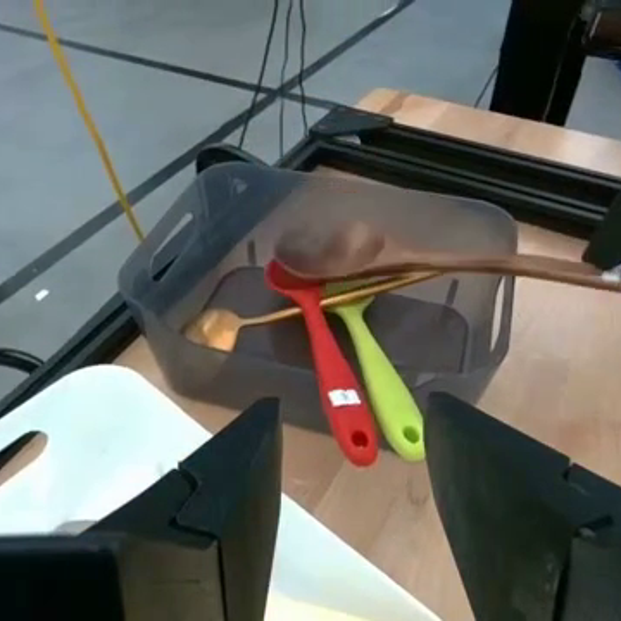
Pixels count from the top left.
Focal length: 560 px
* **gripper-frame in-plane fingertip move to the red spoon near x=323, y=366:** right: 0.1 inches, down: 2.1 inches
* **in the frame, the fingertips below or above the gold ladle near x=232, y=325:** below
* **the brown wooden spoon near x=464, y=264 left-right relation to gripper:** right
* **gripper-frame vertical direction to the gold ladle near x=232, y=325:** down
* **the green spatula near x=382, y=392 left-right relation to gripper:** right
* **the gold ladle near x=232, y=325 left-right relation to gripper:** left
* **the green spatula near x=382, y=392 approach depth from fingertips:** 4.5 inches
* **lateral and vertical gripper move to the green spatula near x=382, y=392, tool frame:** right: 1.0 inches, down: 2.2 inches
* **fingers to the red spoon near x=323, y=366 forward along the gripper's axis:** 5.3 inches
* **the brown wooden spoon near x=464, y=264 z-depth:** 11.3 inches
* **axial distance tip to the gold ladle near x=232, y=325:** 8.4 inches
